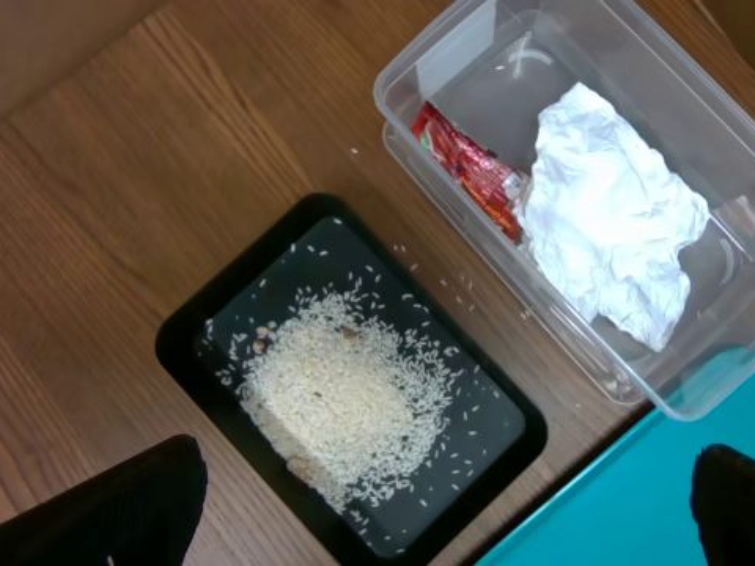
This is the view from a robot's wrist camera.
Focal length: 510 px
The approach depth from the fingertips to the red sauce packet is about 355 mm.
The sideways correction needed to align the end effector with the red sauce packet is 29 mm to the right.
